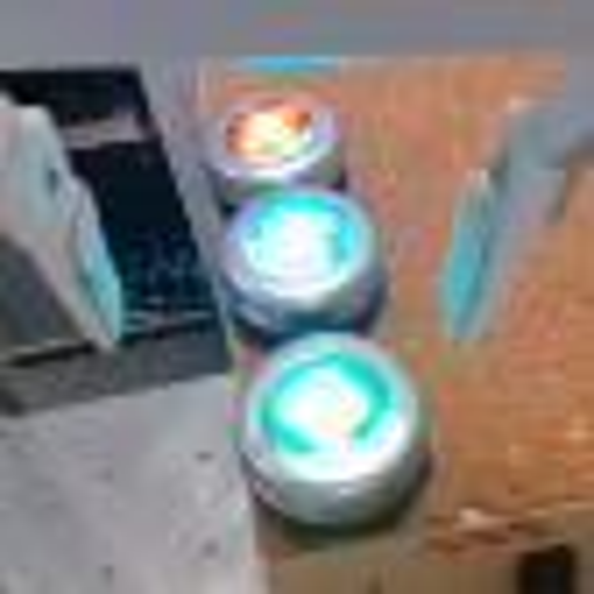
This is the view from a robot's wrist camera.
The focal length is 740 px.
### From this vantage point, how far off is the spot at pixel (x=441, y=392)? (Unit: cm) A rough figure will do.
I'd estimate 30 cm.

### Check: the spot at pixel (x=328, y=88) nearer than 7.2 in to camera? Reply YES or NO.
NO

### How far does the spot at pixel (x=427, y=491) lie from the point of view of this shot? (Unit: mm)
It's roughly 270 mm from the lens.

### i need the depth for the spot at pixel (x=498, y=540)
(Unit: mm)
That's 279 mm.

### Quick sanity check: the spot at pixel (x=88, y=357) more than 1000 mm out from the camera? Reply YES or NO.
YES

